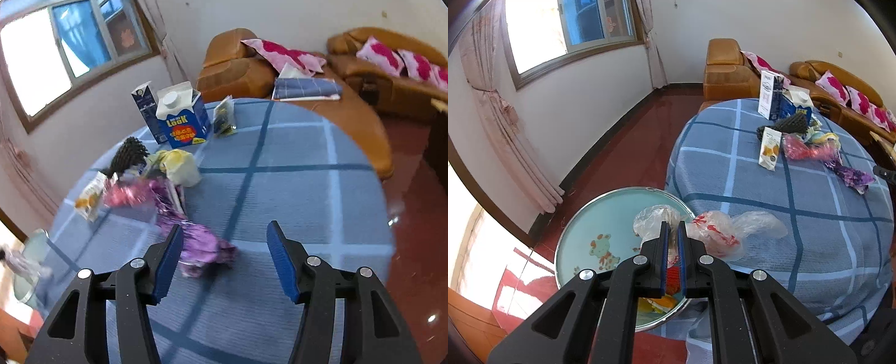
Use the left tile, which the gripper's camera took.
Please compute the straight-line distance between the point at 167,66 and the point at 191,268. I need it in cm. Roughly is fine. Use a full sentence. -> Measured in 3D, the distance from the point at 167,66 to the point at 191,268 is 263 centimetres.
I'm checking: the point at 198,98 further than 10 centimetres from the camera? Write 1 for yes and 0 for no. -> 1
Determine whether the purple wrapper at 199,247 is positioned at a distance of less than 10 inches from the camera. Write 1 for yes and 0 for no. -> 1
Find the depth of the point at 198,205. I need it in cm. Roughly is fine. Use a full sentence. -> The z-distance from the camera to the point at 198,205 is 23 centimetres.
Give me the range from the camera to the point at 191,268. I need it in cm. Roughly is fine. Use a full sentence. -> From the lens, the point at 191,268 is about 15 centimetres away.
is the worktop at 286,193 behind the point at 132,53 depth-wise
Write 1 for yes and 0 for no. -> 0
